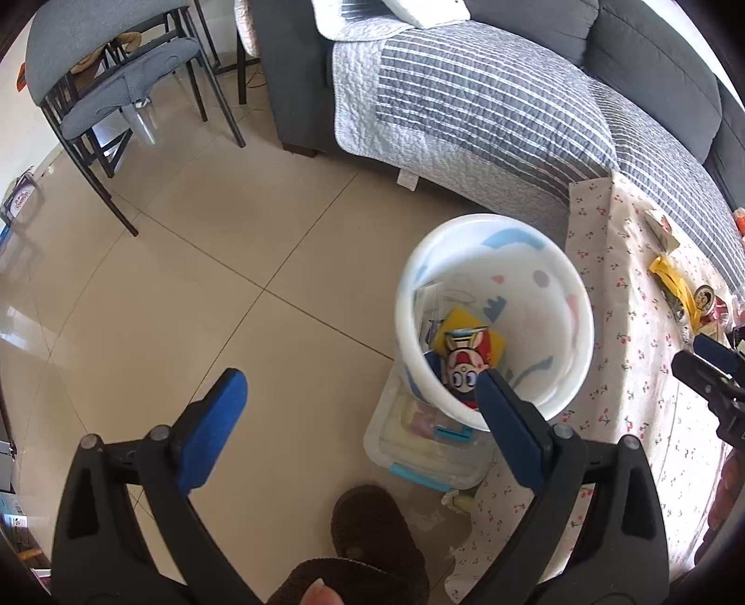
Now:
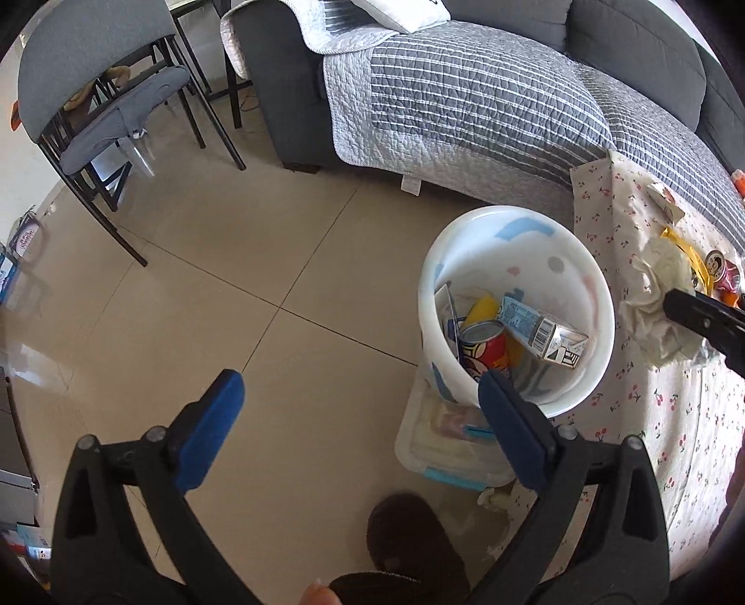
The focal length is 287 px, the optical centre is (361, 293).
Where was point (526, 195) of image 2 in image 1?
[522, 203]
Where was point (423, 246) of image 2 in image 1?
[412, 242]
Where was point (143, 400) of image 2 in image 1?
[123, 371]
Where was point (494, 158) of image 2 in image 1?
[494, 163]
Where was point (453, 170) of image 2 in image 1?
[451, 169]
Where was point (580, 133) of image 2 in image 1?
[584, 149]
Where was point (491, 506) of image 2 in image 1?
[455, 507]
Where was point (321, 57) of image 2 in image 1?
[332, 43]
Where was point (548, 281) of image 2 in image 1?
[531, 294]
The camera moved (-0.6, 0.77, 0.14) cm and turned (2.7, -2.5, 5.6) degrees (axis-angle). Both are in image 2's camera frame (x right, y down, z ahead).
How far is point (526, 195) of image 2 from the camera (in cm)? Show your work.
Match in image 1: (522, 203)
Lens distortion: too large to triangulate
Depth ~ 46.4 cm
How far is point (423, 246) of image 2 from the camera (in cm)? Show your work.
Match in image 1: (412, 242)
Lens distortion: small
With the camera's turn undone = (412, 242) rotated by (-2.7, 2.5, -5.6) degrees = (420, 250)
Parallax in y = 250 - 246 = 4 px, too small to triangulate
Depth ~ 59.9 cm
